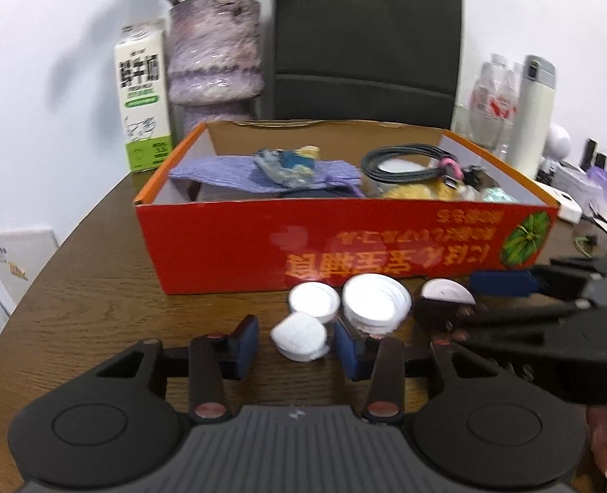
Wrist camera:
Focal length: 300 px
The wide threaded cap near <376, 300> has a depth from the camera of 17.2 cm.
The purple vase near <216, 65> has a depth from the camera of 29.8 cm.
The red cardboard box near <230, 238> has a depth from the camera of 16.4 cm.
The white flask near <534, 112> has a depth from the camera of 32.1 cm.
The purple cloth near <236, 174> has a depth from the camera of 21.9 cm.
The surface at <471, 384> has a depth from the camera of 6.2 cm.
